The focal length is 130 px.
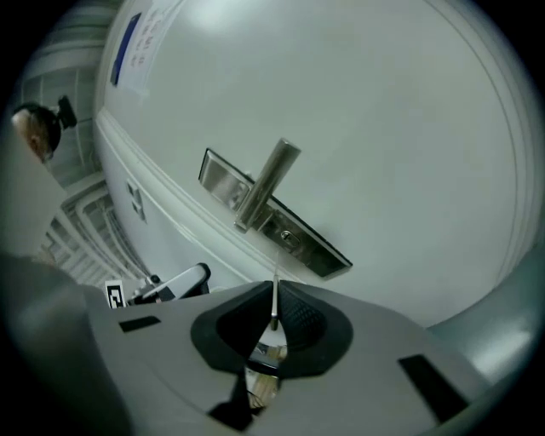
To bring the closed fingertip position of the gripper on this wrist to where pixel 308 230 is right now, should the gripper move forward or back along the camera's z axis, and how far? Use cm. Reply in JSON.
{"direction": "forward", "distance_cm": 9.3}

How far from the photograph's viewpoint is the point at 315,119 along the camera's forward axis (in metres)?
0.127

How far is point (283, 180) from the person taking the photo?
0.177m

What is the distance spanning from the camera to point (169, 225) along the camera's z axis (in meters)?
0.364

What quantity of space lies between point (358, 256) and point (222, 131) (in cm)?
30.6

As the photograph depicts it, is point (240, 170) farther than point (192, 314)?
Yes

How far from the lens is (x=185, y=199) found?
270mm

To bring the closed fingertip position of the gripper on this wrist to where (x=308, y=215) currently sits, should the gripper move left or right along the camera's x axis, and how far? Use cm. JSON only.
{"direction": "right", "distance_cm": 6.1}

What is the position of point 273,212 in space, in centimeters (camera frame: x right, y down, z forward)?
(0.1, -0.6, 19.7)

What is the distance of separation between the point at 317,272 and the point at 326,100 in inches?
11.07

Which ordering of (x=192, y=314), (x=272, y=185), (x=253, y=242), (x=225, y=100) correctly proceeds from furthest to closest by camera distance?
(x=253, y=242), (x=225, y=100), (x=272, y=185), (x=192, y=314)

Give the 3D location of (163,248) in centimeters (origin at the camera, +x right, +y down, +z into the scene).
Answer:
(-56.1, 16.3, 53.3)

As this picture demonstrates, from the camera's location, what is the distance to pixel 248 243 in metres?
0.277

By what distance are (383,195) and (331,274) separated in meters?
0.176

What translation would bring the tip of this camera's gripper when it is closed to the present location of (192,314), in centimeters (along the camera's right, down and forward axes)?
(-2.9, -0.9, -6.3)

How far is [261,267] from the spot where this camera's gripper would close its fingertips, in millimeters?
202

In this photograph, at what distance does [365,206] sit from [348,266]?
11.8 cm

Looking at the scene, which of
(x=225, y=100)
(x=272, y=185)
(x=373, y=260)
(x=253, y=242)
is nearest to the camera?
(x=272, y=185)

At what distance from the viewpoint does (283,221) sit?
7.89 inches

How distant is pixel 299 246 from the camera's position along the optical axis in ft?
0.715

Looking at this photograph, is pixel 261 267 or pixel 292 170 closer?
pixel 292 170

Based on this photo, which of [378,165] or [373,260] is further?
[373,260]

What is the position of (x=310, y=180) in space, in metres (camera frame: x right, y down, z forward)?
(0.050, -0.049, 0.167)

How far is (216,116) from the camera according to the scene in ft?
0.514

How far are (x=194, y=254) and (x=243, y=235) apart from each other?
26.3cm

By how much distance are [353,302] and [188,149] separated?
306 millimetres

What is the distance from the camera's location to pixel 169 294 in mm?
127
